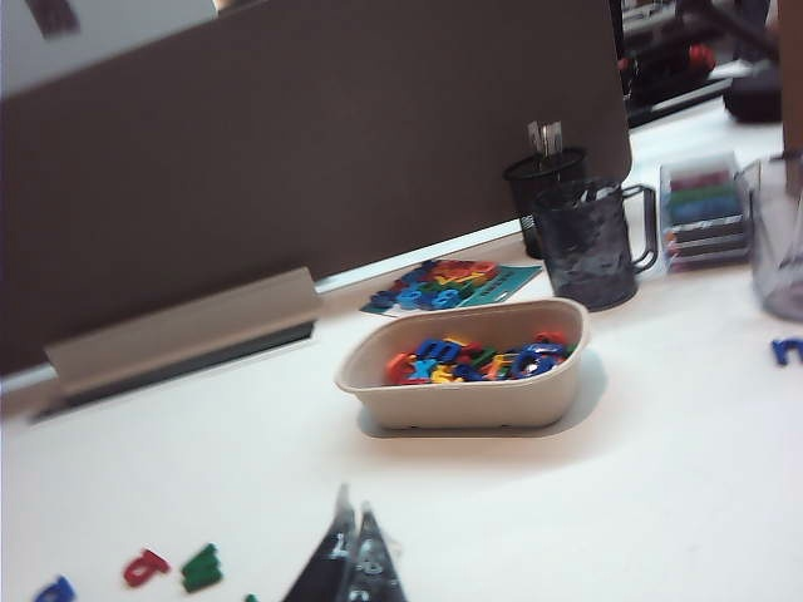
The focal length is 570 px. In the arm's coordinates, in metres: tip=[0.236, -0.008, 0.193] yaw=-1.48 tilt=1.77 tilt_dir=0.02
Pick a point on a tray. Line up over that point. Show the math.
Tray: at (471, 398)
Where the gripper would land: below the picture
Offset right in the picture ≈ 0.004 m
Offset up in the picture ≈ 0.250 m
Picture right, in the arm's axes = (cos(yaw), sin(yaw)) = (cos(-1.48), sin(-1.48)) = (0.091, -0.996)
Picture up, in the arm's axes = (-sin(yaw), cos(yaw)) = (0.996, 0.091)
Move = offset right · picture right + offset up · picture up = 0.004 · (0.091, -0.996) + 0.250 · (0.996, 0.091) = (0.249, 0.019) m
New position = tip + move = (0.236, -0.008) + (0.249, 0.019) = (0.485, 0.011) m
Length of the move = √(0.249² + 0.019²) = 0.250 m
Lined up already (within 0.02 m)? 0.250 ≥ 0.02, so no
